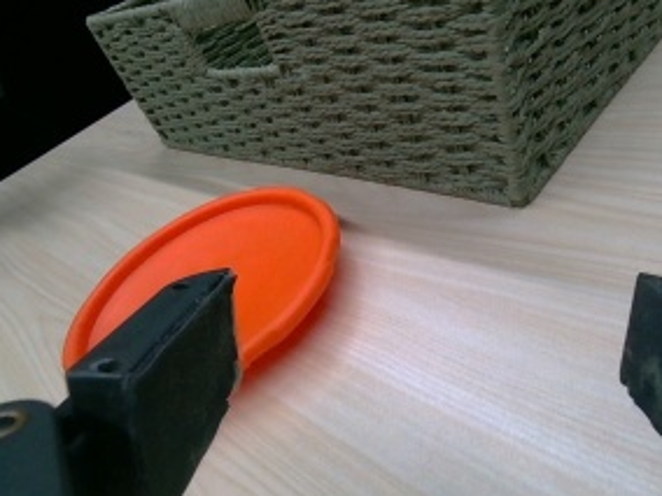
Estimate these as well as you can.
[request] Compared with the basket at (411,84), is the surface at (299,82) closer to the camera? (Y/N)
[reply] N
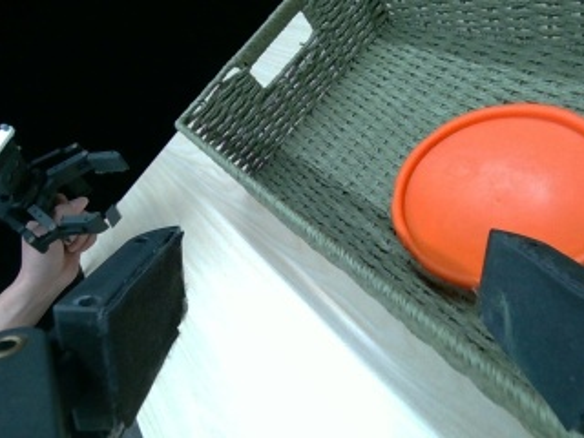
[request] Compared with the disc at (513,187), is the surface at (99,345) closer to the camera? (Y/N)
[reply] Y
